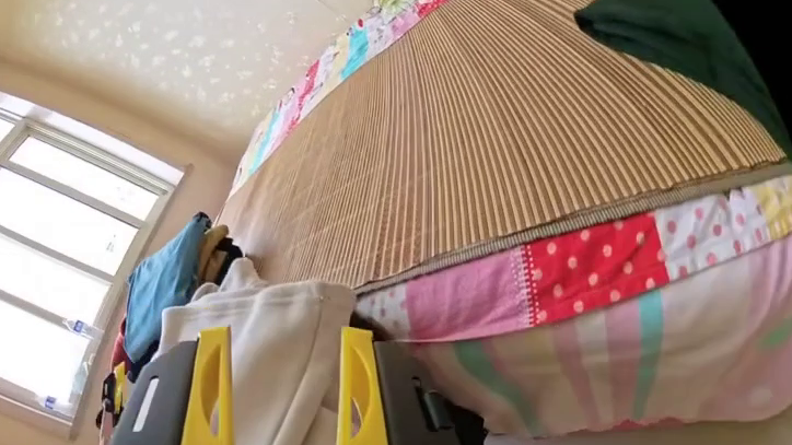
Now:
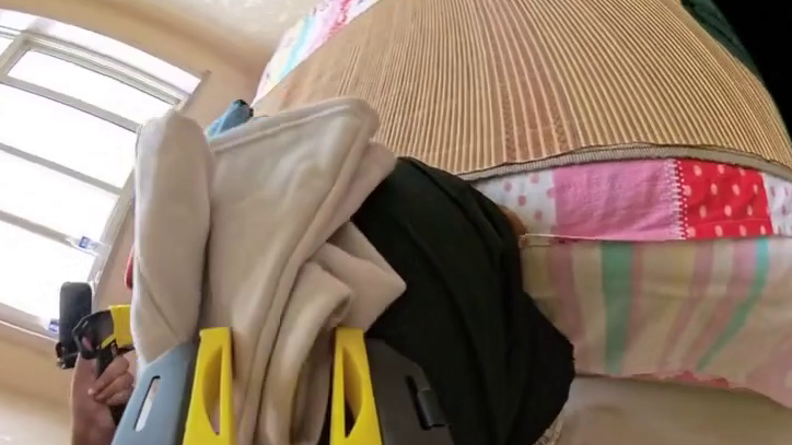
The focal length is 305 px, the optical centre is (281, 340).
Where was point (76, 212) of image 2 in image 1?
[71, 298]
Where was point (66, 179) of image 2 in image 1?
[62, 266]
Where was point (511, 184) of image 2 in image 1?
[375, 299]
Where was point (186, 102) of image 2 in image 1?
[172, 193]
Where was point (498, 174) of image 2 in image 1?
[365, 291]
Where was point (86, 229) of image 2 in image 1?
[81, 313]
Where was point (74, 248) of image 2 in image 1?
[70, 331]
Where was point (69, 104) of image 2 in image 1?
[66, 193]
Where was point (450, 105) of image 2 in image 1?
[347, 220]
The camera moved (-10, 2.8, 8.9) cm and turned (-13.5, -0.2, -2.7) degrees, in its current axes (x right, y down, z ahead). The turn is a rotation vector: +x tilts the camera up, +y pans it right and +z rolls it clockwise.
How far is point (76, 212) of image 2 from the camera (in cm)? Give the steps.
Same point in image 1: (71, 298)
Lens distortion: too large to triangulate
Estimated depth ≈ 143.2 cm
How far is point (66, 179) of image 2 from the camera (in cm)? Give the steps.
Same point in image 1: (62, 266)
Lens distortion: too large to triangulate
Estimated depth ≈ 137.6 cm
